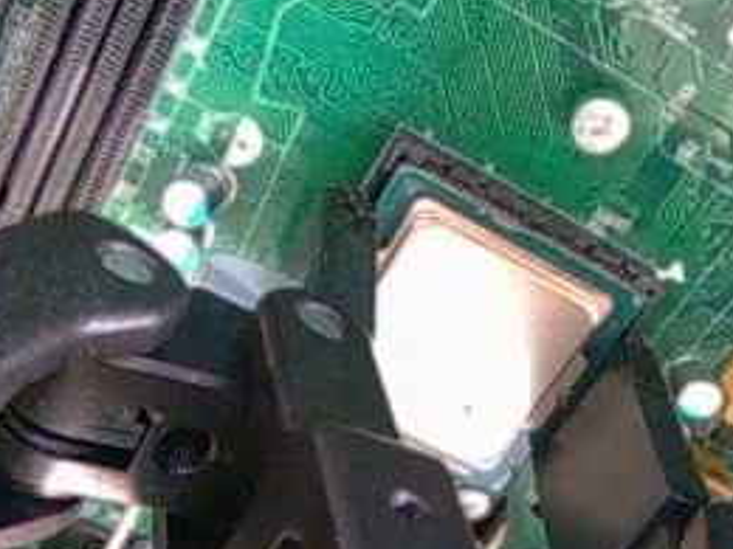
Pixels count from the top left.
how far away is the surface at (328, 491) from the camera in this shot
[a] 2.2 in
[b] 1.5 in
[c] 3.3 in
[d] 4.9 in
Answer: c
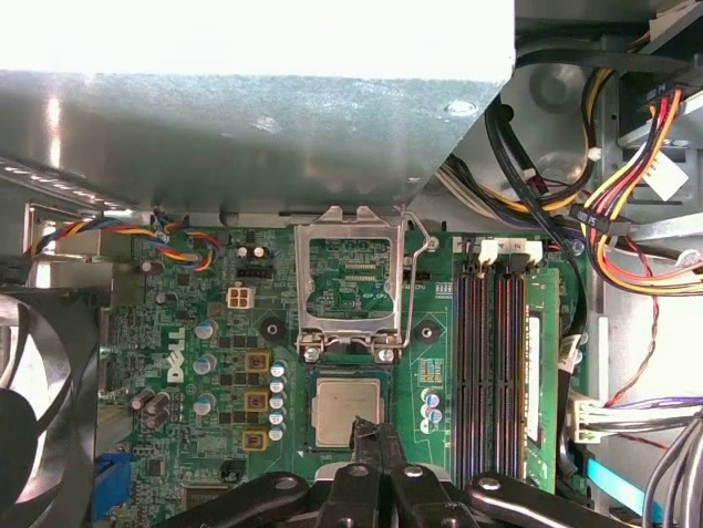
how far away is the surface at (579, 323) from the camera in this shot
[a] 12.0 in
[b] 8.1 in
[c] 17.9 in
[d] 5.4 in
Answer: b
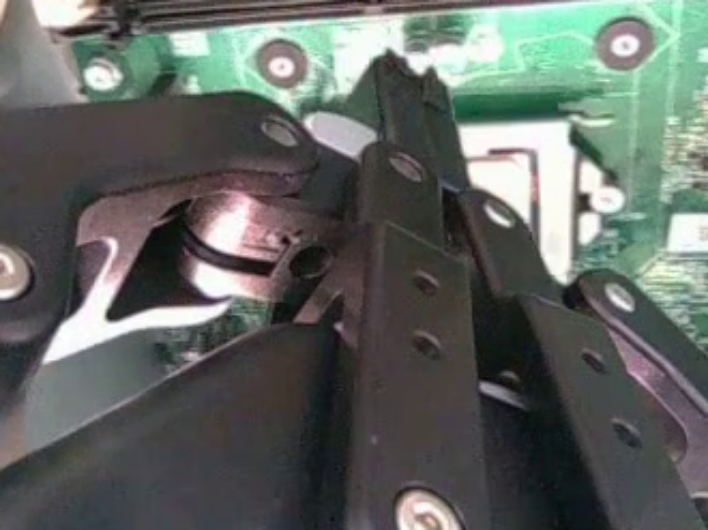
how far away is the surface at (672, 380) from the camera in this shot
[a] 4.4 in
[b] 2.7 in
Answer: a
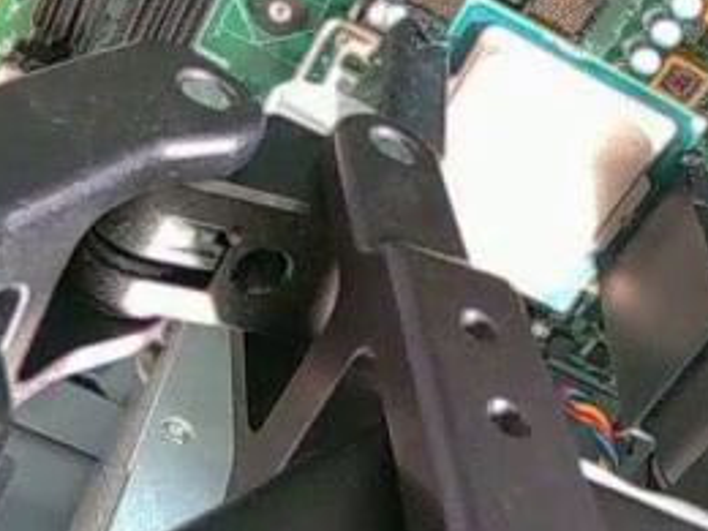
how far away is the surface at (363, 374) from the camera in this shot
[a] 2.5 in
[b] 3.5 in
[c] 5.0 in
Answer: b
